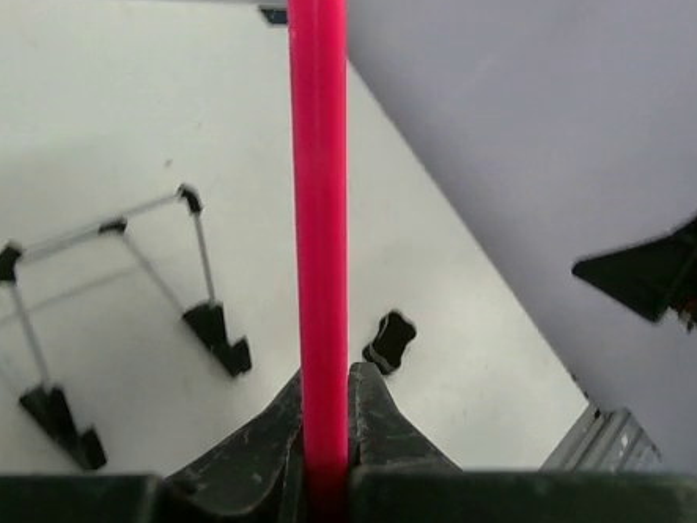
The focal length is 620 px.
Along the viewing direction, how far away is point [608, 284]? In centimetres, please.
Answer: Its depth is about 45.8 cm.
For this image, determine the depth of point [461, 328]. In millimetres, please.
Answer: It's about 750 mm away.
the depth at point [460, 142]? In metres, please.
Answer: Depth: 0.897 m.
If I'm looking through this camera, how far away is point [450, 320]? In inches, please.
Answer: Somewhere near 29.3 in.
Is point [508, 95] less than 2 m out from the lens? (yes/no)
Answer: yes
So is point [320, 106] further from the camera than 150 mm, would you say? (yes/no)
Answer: no
